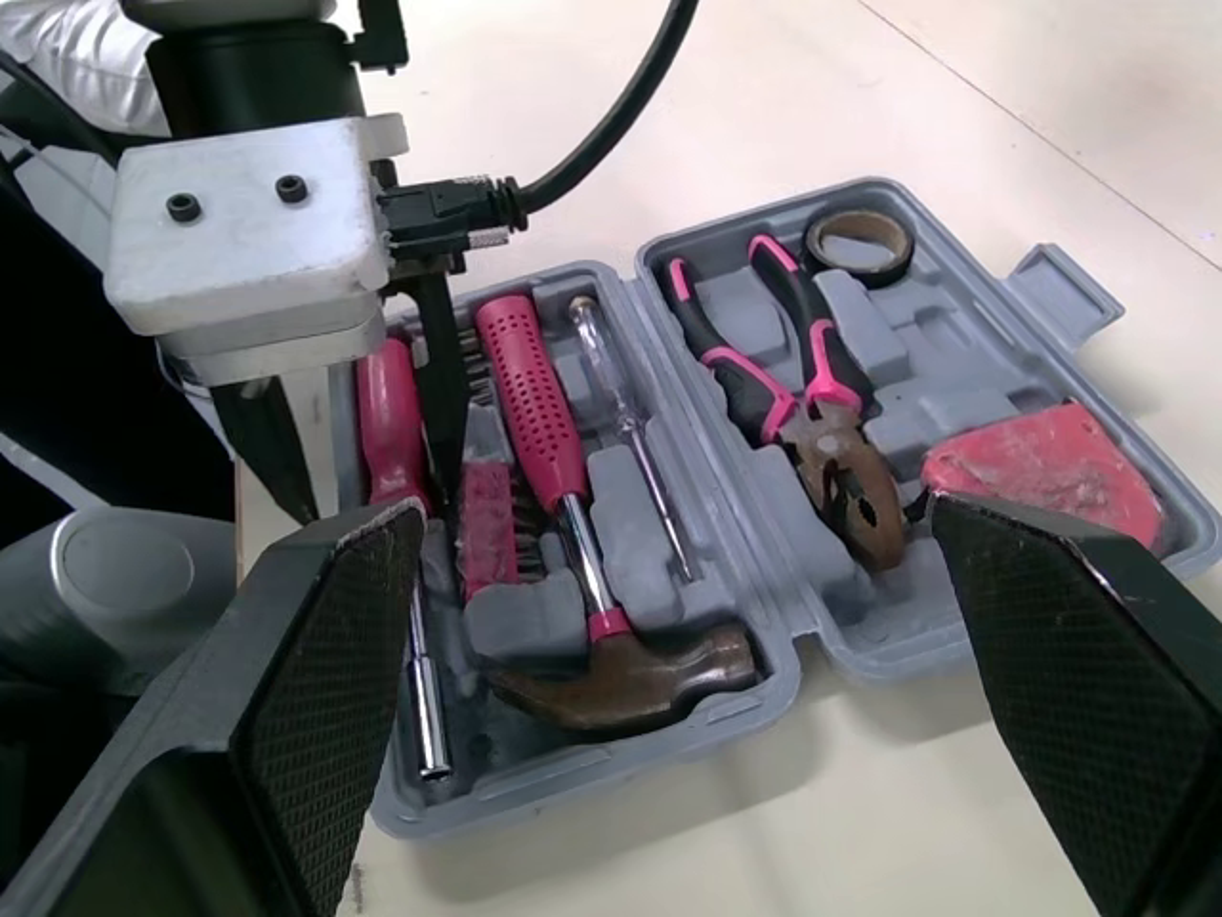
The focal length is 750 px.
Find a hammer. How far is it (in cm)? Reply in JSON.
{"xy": [634, 688], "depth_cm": 20.1}
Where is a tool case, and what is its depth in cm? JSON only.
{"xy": [961, 348], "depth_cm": 26.9}
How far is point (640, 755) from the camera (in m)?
0.194
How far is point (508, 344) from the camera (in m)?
0.287
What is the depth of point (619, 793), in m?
0.202
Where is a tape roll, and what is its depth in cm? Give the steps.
Pixel: (871, 228)
Edge pixels: (805, 231), (909, 259)
Apparent size = sqrt((909 - 805)**2 + (259 - 231)**2) = 108 px
Actual size ~ 4.3 cm
Distance from the camera = focal length * actual size / apparent size = 750 * 4.3 / 108 = 29.9 cm
